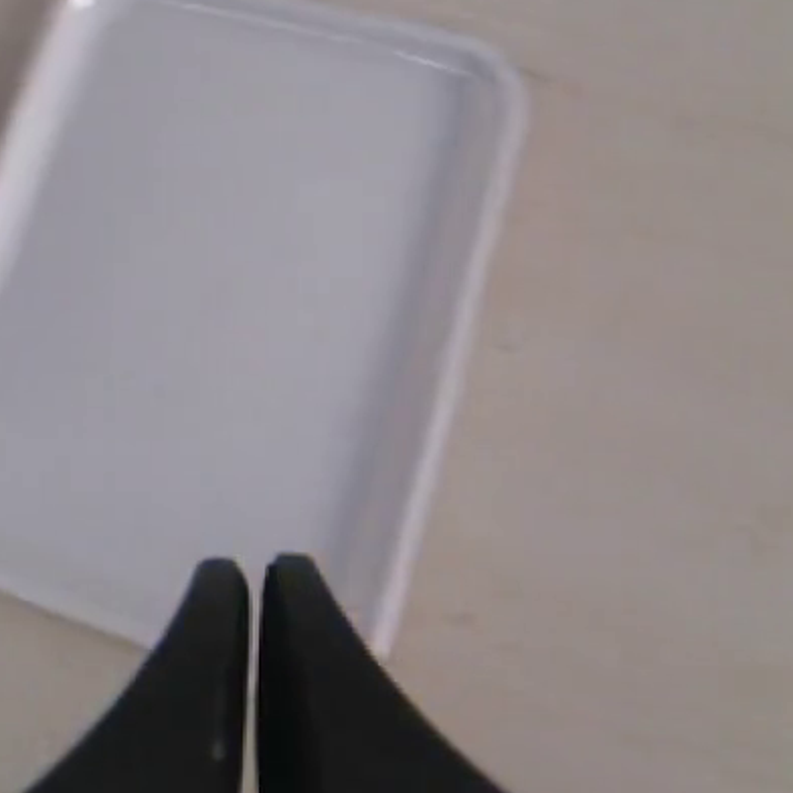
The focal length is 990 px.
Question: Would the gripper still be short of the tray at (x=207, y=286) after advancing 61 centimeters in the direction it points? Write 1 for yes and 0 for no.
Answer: 0

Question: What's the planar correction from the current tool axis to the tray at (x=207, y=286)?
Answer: 1.8 centimeters to the left; 3.4 centimeters down

